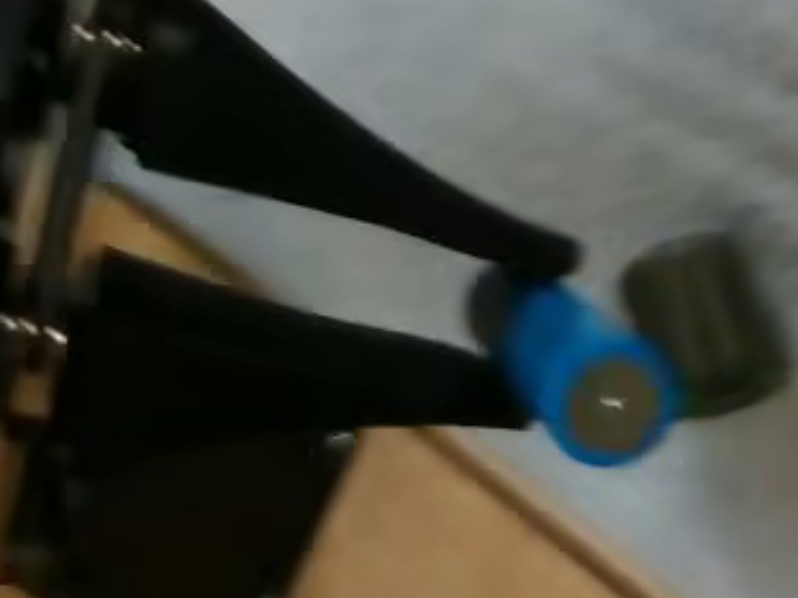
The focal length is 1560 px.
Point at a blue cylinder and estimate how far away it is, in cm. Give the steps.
Location: (591, 378)
Edge pixels: (534, 415), (621, 328)
Size in pixels = √((621 - 534)² + (415 - 328)²) = 123 px
True size ≈ 1.7 cm
Distance = focal length · true size / size in pixels = 1560 · 1.7 / 123 = 21.6 cm
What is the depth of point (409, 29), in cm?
56.9
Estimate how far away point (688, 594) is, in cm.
45.4
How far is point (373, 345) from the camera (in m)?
0.240
